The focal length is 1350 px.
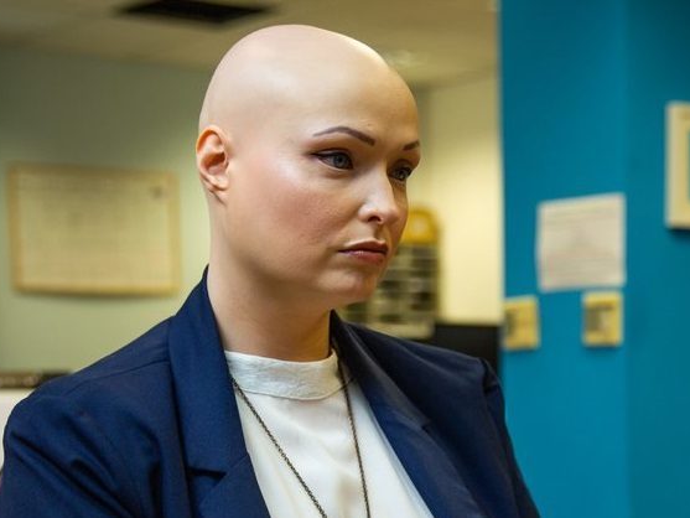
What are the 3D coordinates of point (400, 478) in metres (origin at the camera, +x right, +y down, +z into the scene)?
(0.05, 0.21, 1.26)

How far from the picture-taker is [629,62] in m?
3.43

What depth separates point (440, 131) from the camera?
8965 mm

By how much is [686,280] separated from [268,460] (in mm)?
2537

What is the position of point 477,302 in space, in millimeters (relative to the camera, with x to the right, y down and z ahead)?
(855, 284, 8709)

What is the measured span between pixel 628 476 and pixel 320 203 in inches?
97.2

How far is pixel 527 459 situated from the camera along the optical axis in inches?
147

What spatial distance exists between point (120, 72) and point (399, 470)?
23.3 ft

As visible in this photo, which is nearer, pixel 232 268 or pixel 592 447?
pixel 232 268

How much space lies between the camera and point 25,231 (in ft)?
25.5

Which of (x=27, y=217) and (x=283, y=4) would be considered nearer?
(x=283, y=4)

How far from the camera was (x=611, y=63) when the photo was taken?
136 inches

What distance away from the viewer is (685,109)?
11.5ft

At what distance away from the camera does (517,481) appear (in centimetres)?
135

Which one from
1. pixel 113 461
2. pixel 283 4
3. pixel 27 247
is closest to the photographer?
pixel 113 461

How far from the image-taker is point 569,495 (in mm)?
3578

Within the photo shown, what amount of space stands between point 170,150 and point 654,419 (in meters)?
5.24

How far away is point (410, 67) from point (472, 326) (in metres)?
3.80

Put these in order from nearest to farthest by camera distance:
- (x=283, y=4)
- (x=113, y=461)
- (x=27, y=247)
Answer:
(x=113, y=461), (x=283, y=4), (x=27, y=247)

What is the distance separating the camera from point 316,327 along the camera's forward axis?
4.03ft

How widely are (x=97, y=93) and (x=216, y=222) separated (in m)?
7.00

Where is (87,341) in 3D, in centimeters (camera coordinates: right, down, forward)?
(-152, 49, 797)

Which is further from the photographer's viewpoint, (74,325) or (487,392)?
(74,325)
